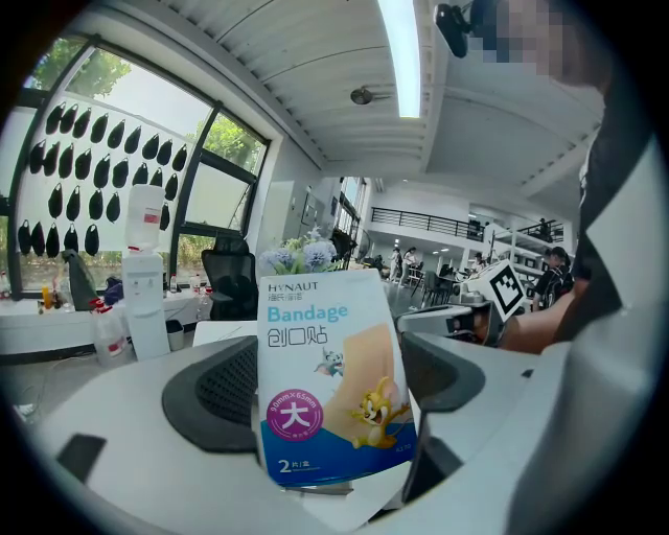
<question>Does the point at column 416, row 145 lie farther from the camera than the point at column 250, row 274?</question>
<answer>Yes.</answer>
<question>From this vantage point, how far off is the point at column 272, row 251?</question>
<answer>~31 centimetres.</answer>
<question>Which is further into the scene, the point at column 382, row 146 or the point at column 344, row 251?</question>
<answer>The point at column 344, row 251.</answer>
<question>distance camera the point at column 236, row 247</question>
<answer>~137 centimetres.</answer>
